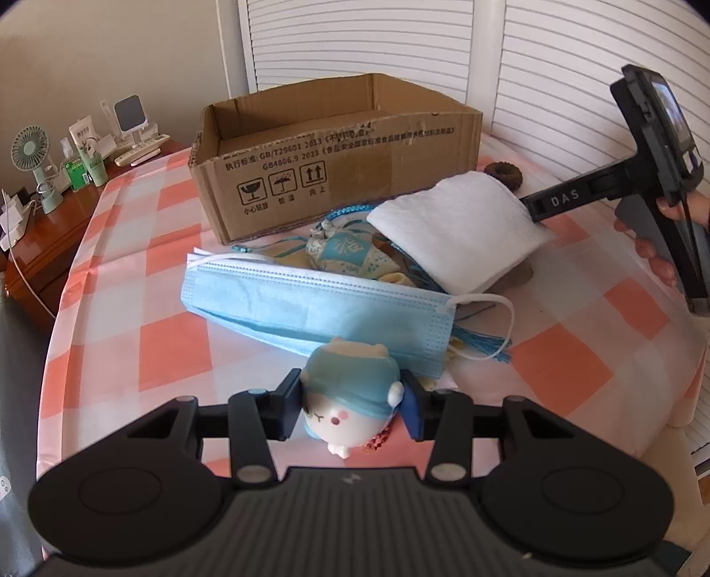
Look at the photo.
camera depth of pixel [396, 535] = 42 mm
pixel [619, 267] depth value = 224 mm
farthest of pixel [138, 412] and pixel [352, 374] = pixel [138, 412]
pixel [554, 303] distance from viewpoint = 205 mm
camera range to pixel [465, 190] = 230 mm
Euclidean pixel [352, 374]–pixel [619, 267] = 266 mm
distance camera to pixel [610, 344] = 175 mm
